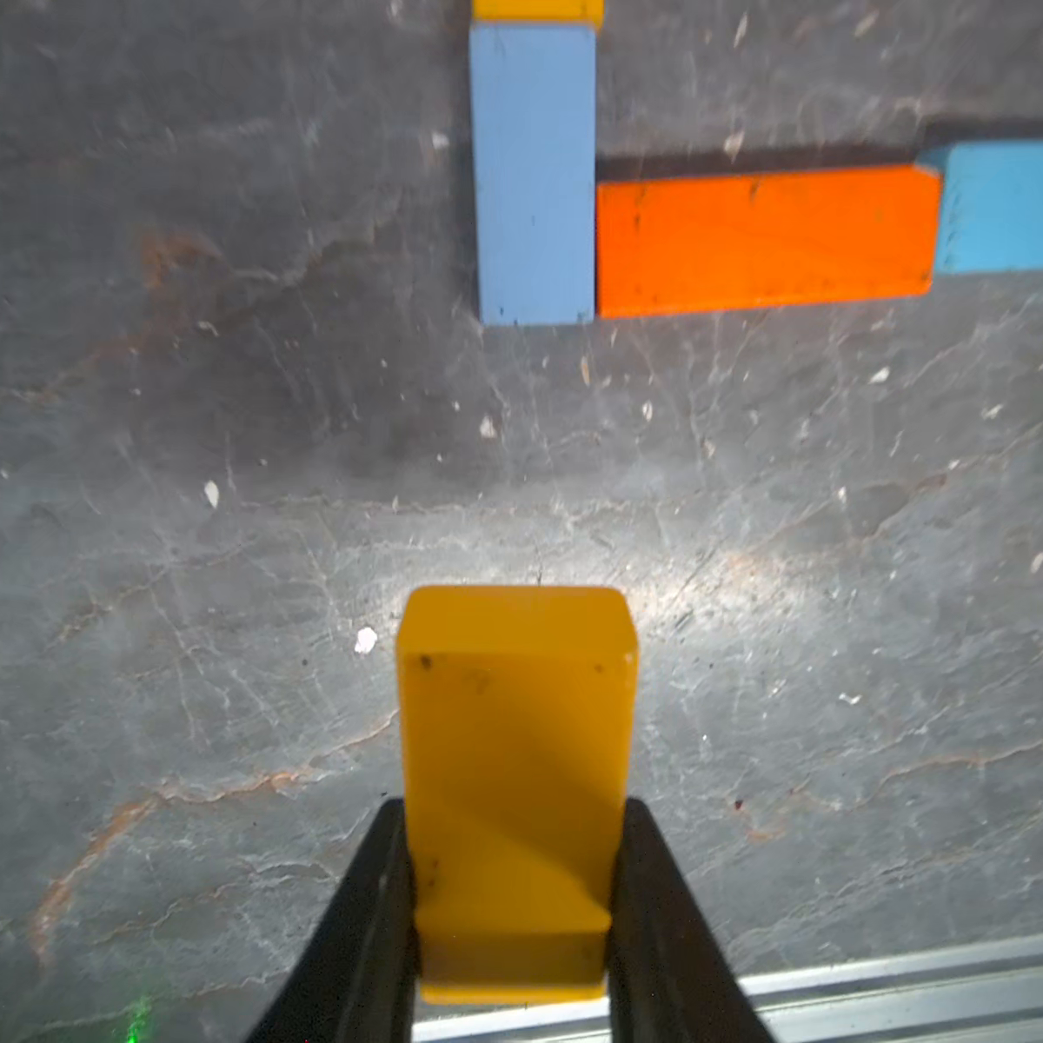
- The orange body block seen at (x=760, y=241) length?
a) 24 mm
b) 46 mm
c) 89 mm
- c)
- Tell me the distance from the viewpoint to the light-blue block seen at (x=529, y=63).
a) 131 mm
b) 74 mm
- a)
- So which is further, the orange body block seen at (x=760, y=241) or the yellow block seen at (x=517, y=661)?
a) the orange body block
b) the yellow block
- a)
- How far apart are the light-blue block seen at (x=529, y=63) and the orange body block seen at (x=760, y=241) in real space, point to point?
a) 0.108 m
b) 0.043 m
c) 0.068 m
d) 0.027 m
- c)
